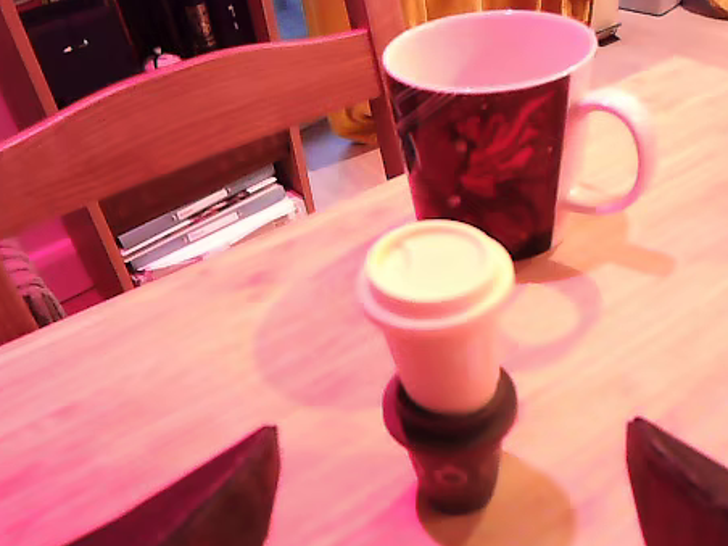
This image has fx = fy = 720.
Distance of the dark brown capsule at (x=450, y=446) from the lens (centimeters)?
18.0cm.

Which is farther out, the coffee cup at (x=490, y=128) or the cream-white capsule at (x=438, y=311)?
The coffee cup.

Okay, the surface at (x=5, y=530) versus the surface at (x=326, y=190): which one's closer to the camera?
The surface at (x=5, y=530).

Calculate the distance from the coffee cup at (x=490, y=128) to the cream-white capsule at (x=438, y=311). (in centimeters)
12.1cm.

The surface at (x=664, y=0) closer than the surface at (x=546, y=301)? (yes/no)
No.

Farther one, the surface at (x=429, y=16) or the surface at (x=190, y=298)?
The surface at (x=429, y=16).

